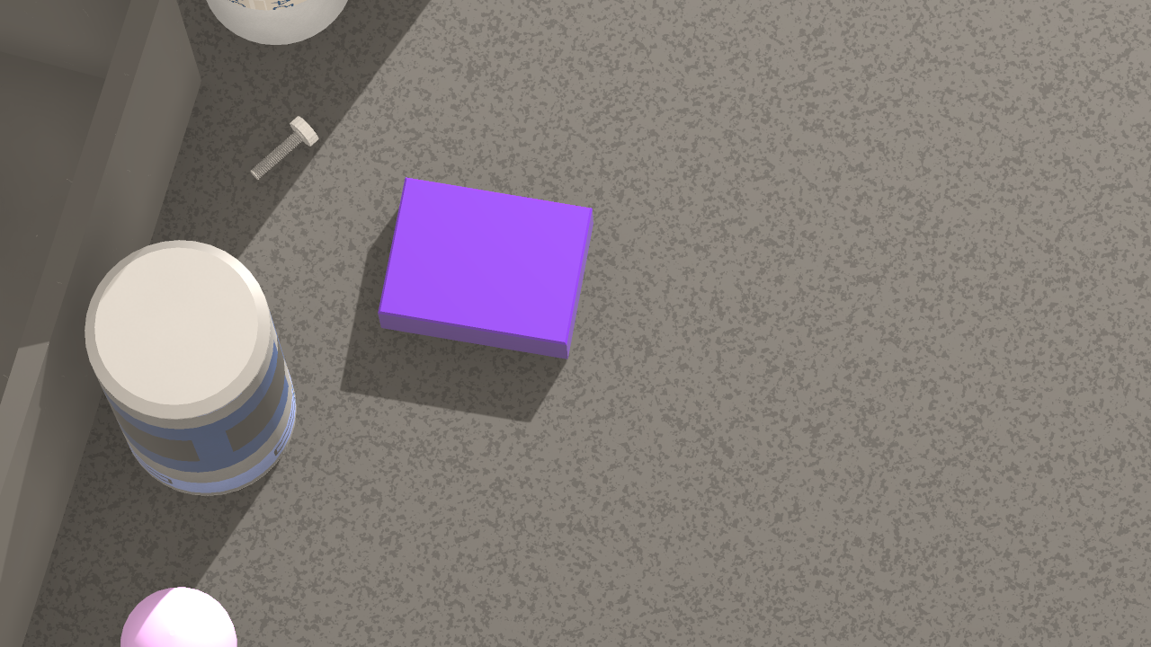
How distant is the can at pixel (191, 367) from the bolt at pixel (287, 146)?
a) 0.24 m b) 0.17 m
b
What depth would a depth sensor at the camera report for the can at pixel (191, 367)?
a) 1.61 m b) 0.78 m
a
Give me the range from the camera to the spot at pixel (637, 615).
a) 4.27 m b) 2.70 m c) 6.75 m d) 1.71 m
d
